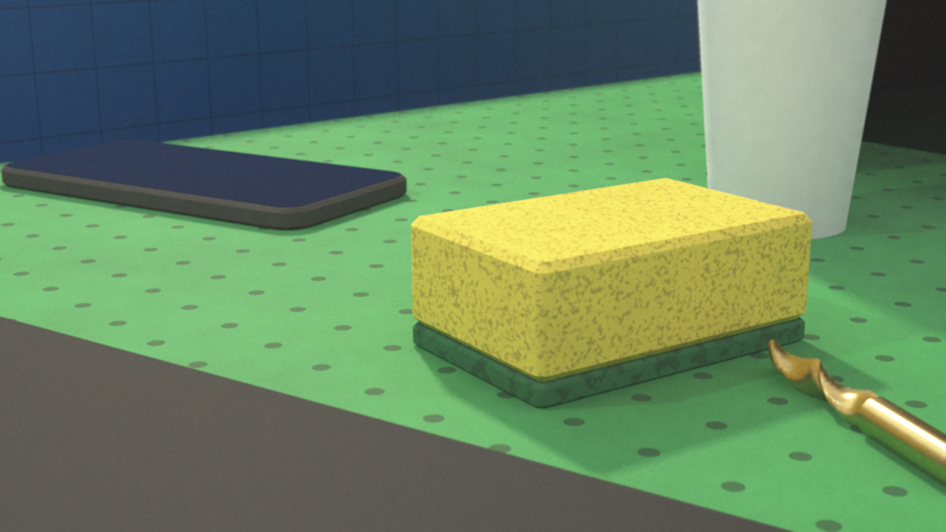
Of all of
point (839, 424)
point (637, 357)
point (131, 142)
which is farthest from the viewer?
point (131, 142)

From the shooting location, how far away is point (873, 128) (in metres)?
0.605

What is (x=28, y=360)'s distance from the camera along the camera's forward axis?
11.25 inches

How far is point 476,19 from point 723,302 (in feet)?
1.917

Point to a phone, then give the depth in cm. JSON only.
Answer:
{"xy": [208, 183], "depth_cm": 48.4}

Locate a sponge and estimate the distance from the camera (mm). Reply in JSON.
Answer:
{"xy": [607, 287], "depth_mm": 290}

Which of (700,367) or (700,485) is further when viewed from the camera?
(700,367)

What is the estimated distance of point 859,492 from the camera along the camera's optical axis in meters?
0.248

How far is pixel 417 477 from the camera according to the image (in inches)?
8.93

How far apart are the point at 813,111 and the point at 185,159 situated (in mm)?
253

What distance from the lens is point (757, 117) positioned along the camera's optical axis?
42.2 centimetres

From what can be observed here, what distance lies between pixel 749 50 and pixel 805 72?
0.063ft

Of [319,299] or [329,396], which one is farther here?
[319,299]

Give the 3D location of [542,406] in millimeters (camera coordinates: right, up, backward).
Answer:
(15, -31, -288)

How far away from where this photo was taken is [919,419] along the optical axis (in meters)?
0.261

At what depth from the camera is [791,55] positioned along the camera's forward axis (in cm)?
41.1

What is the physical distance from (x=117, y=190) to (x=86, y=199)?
2.0cm

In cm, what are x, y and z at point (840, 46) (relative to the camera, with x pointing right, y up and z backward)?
(11.6, 6.9, -41.2)

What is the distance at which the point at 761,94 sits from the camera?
419mm
